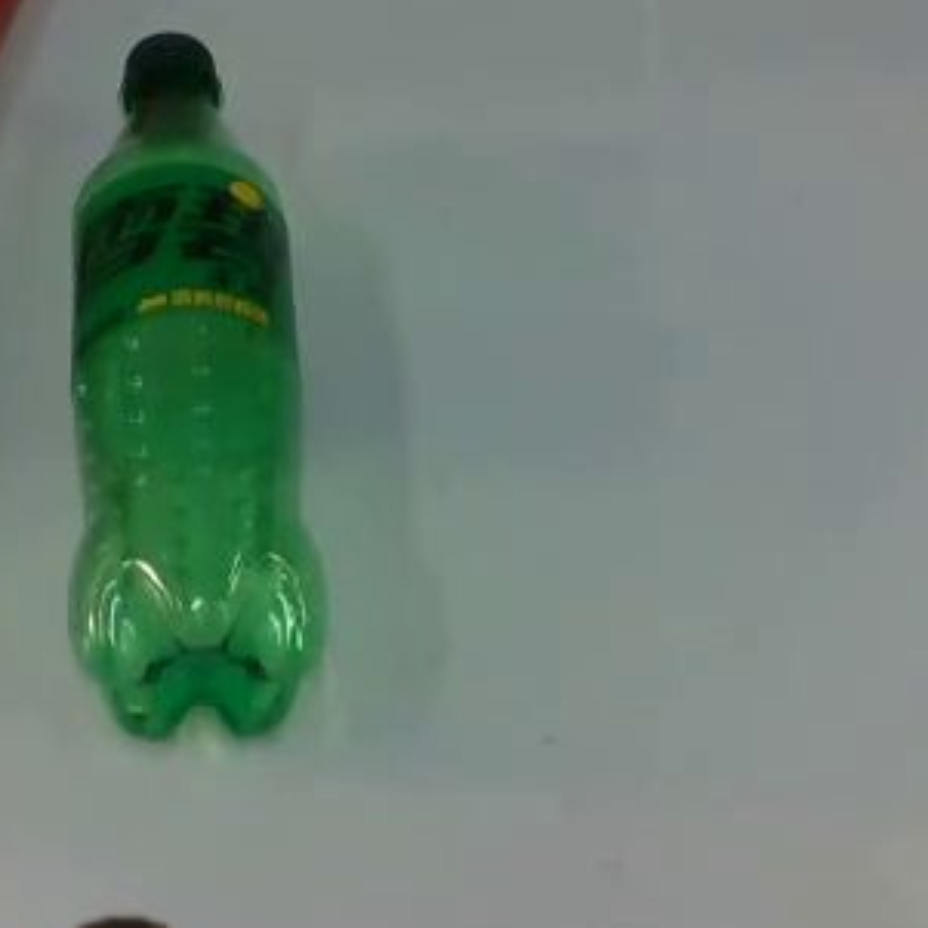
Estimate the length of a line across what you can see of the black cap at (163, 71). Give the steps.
Actual span ≈ 2.7 cm
Opposite edges: (125, 74), (215, 67)
Span in the image = √((215 − 125)² + (74 − 67)²) = 90 px
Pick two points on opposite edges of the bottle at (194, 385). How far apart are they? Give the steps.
Actual span ≈ 5.7 cm
Opposite edges: (75, 385), (297, 385)
Span in the image = 297 − 75 = 222 px
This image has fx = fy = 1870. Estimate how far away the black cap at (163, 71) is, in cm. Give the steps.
Distance = focal length × actual span ÷ span in the image = 1870 × 2.7 ÷ 90 = 56.1 cm
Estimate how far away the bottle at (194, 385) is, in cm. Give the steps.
Distance = focal length × actual span ÷ span in the image = 1870 × 5.7 ÷ 222 = 48.0 cm
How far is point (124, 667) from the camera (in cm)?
44.3
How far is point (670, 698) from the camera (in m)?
0.47
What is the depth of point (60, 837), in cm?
44.6
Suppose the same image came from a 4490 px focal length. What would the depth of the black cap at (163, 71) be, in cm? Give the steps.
Distance = focal length × actual span ÷ span in the image = 4490 × 2.7 ÷ 90 = 134.7 cm
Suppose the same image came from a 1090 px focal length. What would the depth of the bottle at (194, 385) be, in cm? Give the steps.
Distance = focal length × actual span ÷ span in the image = 1090 × 5.7 ÷ 222 = 28.0 cm
